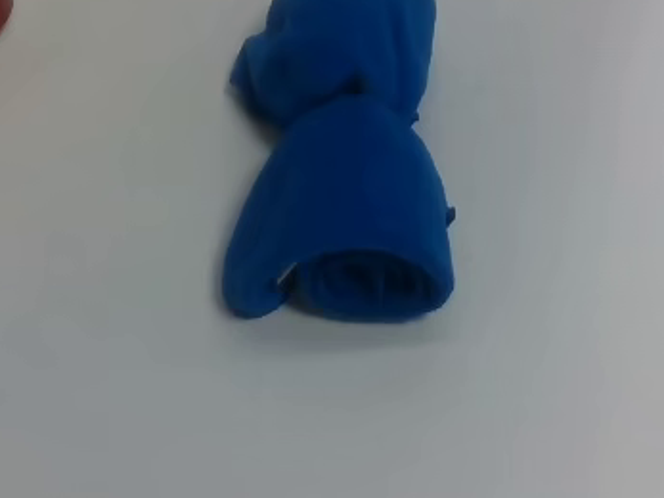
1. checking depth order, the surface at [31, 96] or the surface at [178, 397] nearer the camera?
surface at [178, 397]
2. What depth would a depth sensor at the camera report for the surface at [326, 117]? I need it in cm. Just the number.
40.7
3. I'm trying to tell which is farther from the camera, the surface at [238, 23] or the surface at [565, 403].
surface at [238, 23]
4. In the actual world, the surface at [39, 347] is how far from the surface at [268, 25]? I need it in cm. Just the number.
15.2
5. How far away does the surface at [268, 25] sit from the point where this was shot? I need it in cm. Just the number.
45.9
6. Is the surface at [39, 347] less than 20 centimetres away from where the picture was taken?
No
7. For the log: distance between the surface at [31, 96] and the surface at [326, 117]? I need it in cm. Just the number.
14.2
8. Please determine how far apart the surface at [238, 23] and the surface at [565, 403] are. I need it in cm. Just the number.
21.8
